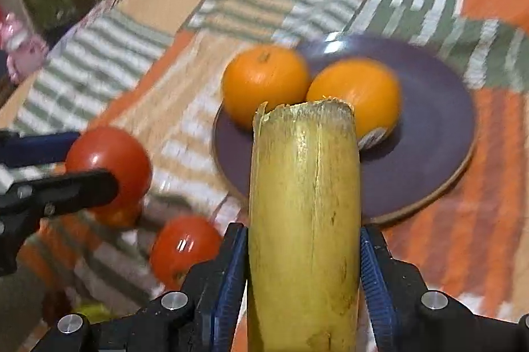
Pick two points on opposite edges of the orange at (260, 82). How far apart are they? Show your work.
Actual size ≈ 6.8 cm
Opposite edges: (222, 103), (303, 60)
Apparent size = √((303 − 222)² + (103 − 60)²) = 92 px
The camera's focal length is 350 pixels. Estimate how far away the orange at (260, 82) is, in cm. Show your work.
Depth = focal length × actual size ÷ apparent size = 350 × 6.8 ÷ 92 = 25.9 cm
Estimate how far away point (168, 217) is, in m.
0.23
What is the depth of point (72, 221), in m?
0.23
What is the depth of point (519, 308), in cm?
14.9
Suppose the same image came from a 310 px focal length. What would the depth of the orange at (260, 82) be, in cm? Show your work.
Depth = focal length × actual size ÷ apparent size = 310 × 6.8 ÷ 92 = 22.9 cm
